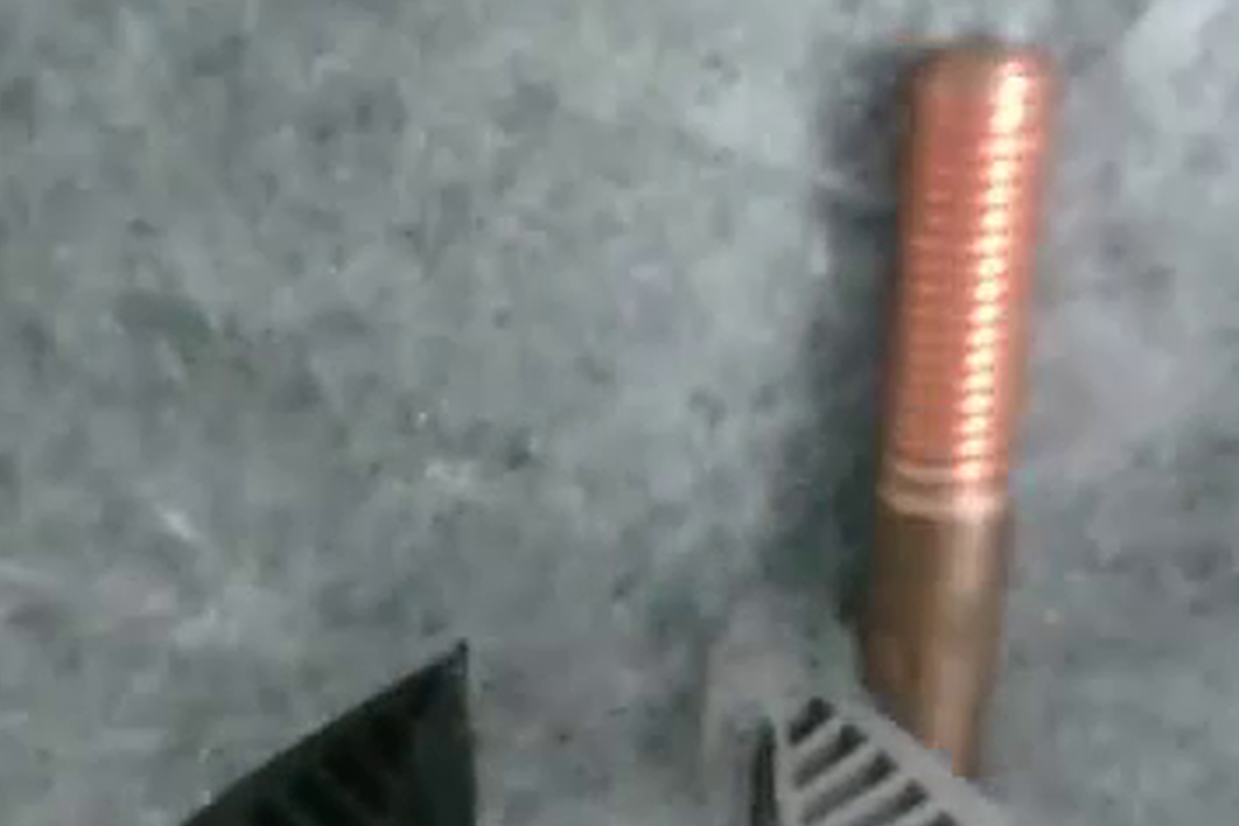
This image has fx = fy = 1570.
the depth at the threaded copper bolt (m)? Digits only.
0.096
What's the real length of the threaded copper bolt, longest dimension (m)? Digits only.
0.049
